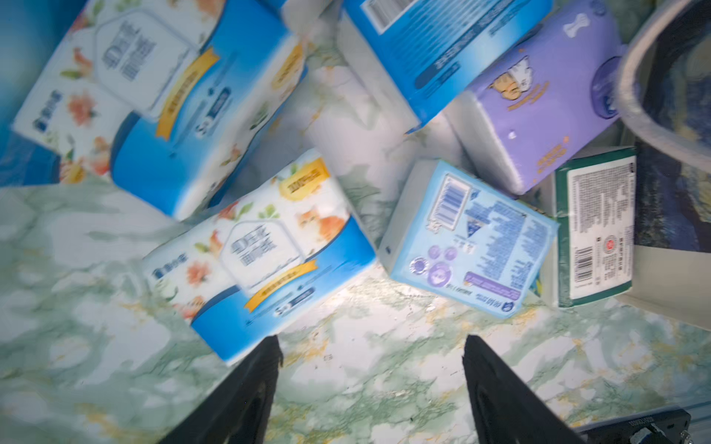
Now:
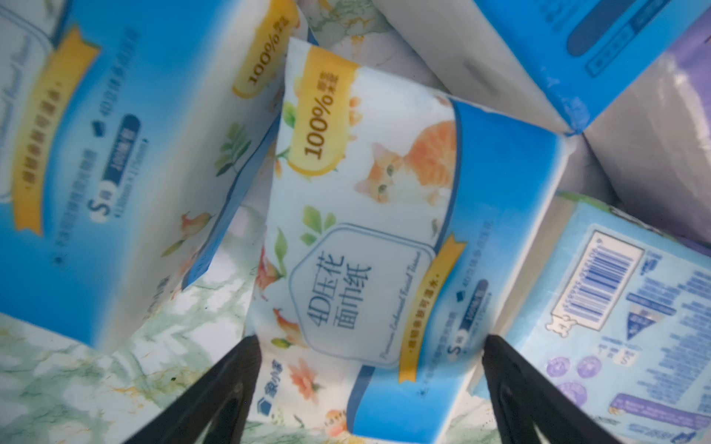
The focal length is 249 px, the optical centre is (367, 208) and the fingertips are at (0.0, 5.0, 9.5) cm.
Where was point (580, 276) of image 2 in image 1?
[441, 198]
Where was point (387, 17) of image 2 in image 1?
[345, 58]
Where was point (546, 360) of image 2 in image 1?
[427, 248]
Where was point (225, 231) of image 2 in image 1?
[238, 174]
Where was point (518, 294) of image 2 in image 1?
[414, 211]
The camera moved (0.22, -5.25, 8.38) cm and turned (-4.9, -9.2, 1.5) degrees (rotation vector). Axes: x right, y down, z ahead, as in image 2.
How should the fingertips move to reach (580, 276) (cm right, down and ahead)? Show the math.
In image 1: (441, 198)
Lens distortion: small
Without the rotation = (441, 198) rotated by (4.9, 9.2, -1.5) degrees = (487, 173)
Parallax in y = 173 − 276 = -103 px
Pixels from centre = 173 − 208 = -35 px
Depth = (focal length × move down − pixels from centre × move ahead) / parallax = (249 × (-5.25) − (-35) × 8.38) / (-103) = (-1307.25 − (-293.3)) / (-103) = -1013.95 / (-103) = 9.8 cm
Right of the camera ≈ 8.4 cm
Down from the camera ≈ 2.5 cm
Offset = (right, down, depth) − fingertips = (8.4, 2.5, 9.8) − (0.0, 5.0, 9.5) = (8.4, -2.5, 0.3) cm
If I closed now, would that point be between the fingertips? no
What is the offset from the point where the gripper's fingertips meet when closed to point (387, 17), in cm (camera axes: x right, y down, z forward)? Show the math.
In image 1: (345, 58)
Lens distortion: small, but non-square pixels can throw off triangulation
Estimated depth ≈ 11.8 cm
Right of the camera ≈ 1.0 cm
Down from the camera ≈ -8.5 cm
Offset = (right, down, depth) − fingertips = (1.0, -8.5, 11.8) − (0.0, 5.0, 9.5) = (1.0, -13.5, 2.3) cm
If I closed now, would that point be between the fingertips? no
